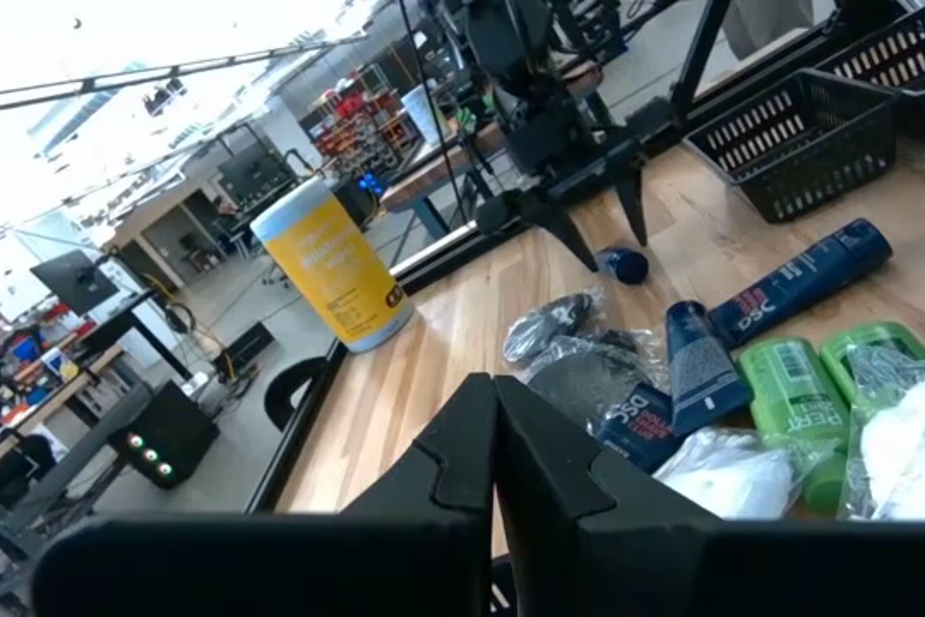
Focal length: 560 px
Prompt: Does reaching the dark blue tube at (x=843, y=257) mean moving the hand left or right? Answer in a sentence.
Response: To line up with the dark blue tube at (x=843, y=257), the gripper must shift right.

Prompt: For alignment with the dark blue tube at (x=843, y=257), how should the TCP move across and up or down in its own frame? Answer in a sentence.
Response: To line the gripper up with the dark blue tube at (x=843, y=257) in its own frame, it should move 22.2 cm to the right and 2.4 cm down.

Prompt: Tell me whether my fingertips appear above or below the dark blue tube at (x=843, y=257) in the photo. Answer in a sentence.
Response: In the photo, the fingertips are below the dark blue tube at (x=843, y=257).

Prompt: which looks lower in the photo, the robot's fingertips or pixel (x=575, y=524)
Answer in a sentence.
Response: Pixel (x=575, y=524) is lower in the photo.

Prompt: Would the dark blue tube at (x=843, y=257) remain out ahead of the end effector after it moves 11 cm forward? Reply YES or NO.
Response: YES

